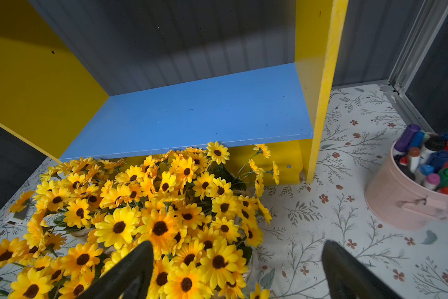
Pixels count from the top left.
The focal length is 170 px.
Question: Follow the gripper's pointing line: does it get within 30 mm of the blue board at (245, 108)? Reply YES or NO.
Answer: YES

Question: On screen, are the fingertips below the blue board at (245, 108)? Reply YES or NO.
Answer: YES

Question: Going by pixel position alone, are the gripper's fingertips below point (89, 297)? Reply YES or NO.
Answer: NO

